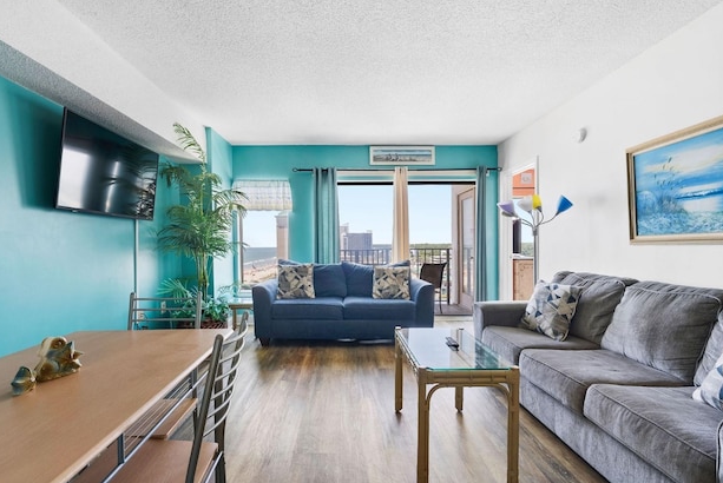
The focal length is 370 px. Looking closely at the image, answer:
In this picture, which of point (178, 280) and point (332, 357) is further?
point (178, 280)

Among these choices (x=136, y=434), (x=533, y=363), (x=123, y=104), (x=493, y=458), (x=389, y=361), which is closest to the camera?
(x=136, y=434)

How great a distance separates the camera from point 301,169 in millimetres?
5340

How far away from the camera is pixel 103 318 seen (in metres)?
3.12

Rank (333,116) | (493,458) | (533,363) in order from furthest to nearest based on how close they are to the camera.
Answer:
(333,116), (533,363), (493,458)

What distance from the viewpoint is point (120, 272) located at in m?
3.38

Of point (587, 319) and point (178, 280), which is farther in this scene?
point (178, 280)

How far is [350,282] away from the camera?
4.69m

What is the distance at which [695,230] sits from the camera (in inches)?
92.3

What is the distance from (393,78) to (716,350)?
2810 millimetres

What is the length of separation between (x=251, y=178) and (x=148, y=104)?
2159mm

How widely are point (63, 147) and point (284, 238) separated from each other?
3.17m

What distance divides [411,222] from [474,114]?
187 centimetres

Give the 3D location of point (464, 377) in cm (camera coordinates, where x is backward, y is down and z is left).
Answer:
(-174, 65, -49)

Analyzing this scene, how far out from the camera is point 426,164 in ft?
17.7

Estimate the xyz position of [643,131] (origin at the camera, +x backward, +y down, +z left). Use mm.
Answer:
(-2761, -826, -2116)

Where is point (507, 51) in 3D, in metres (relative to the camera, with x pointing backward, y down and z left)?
(-2.75, -1.41, -1.09)

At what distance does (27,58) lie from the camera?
2.04m

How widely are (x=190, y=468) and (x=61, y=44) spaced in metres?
2.61

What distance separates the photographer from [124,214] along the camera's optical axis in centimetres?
325

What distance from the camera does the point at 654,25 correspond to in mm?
2418

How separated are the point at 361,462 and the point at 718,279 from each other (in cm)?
235

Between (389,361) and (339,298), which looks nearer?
(389,361)
